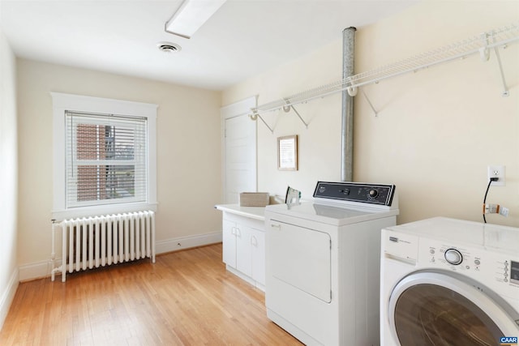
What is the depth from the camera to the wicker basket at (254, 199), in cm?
318.4
